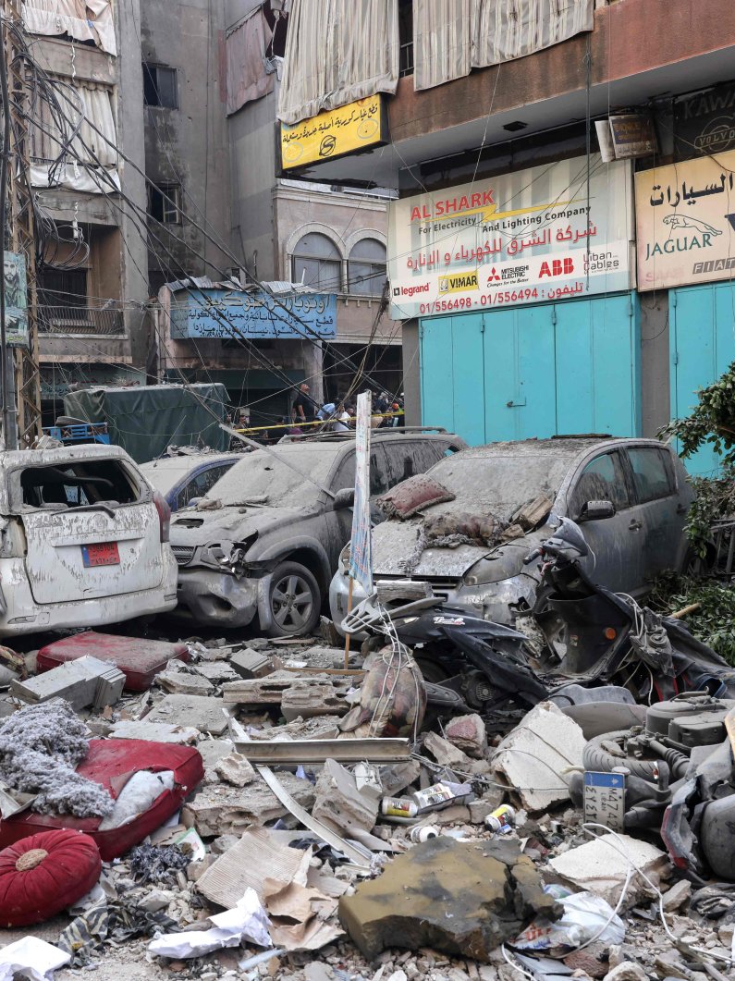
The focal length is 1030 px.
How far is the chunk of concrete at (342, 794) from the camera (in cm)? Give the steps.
Opposite edges: (316, 784), (377, 814)
Real size ~ 28.9 cm
Size in pixels = sqrt((377 - 316)**2 + (814 - 784)**2) = 68 px
Depth = focal length * real size / size in pixels = 1030 * 28.9 / 68 = 437.8 cm
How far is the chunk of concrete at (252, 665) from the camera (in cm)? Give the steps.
Opposite edges: (229, 663), (274, 664)
Real size ~ 30.7 cm
Size in pixels = sqrt((274 - 229)**2 + (664 - 663)**2) = 45 px
Depth = focal length * real size / size in pixels = 1030 * 30.7 / 45 = 702.7 cm
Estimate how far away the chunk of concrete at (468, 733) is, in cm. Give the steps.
Opposite edges: (473, 713), (473, 758)
Real size ~ 22.7 cm
Size in pixels = 758 - 713 = 45 px
Depth = focal length * real size / size in pixels = 1030 * 22.7 / 45 = 519.6 cm
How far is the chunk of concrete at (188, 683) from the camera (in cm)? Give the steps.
Opposite edges: (154, 682), (215, 686)
Real size ~ 39.6 cm
Size in pixels = sqrt((215 - 154)**2 + (686 - 682)**2) = 61 px
Depth = focal length * real size / size in pixels = 1030 * 39.6 / 61 = 668.7 cm
